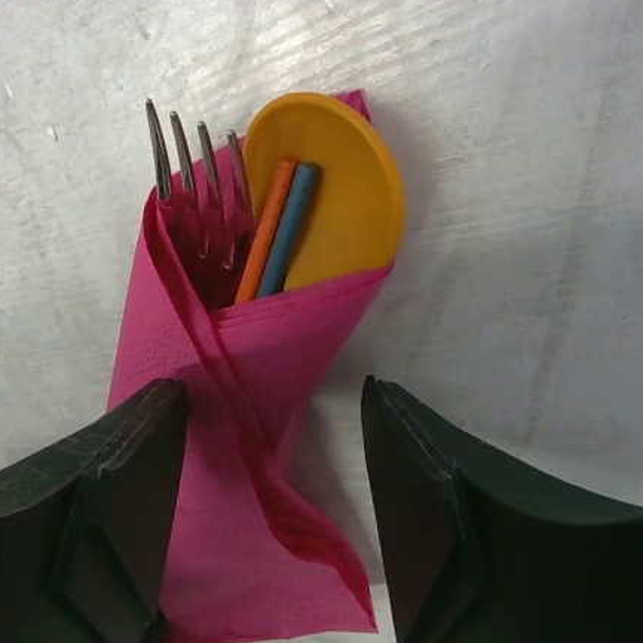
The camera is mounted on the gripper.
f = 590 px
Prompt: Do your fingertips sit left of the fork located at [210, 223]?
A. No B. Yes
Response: A

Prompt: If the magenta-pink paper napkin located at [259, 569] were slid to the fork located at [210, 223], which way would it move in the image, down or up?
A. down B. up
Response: B

